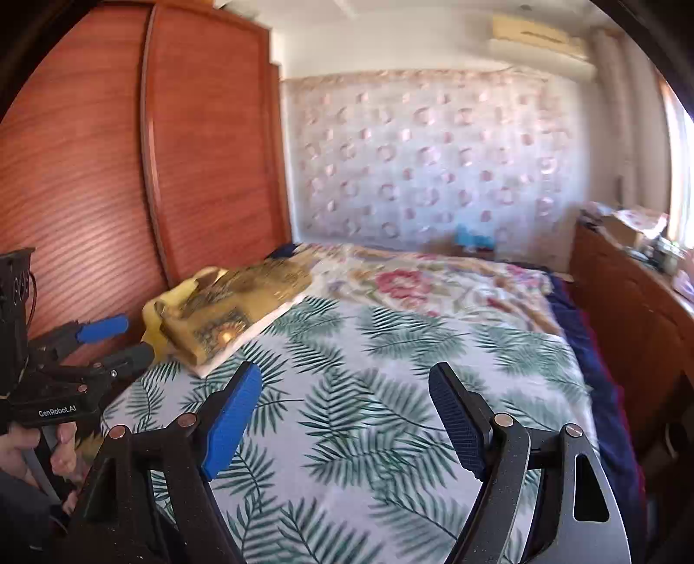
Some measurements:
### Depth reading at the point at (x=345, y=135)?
The depth at the point at (x=345, y=135) is 185.9 cm.

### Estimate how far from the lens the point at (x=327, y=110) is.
From the viewpoint of this photo, the point at (x=327, y=110) is 181.0 cm away.

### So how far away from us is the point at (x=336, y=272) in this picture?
The point at (x=336, y=272) is at a depth of 119.3 cm.

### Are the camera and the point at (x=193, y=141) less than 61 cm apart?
no

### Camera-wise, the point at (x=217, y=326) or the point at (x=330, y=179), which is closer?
Looking at the point at (x=217, y=326) and the point at (x=330, y=179), the camera sits closer to the point at (x=217, y=326).

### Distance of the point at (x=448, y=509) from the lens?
The point at (x=448, y=509) is at a depth of 16.0 cm.

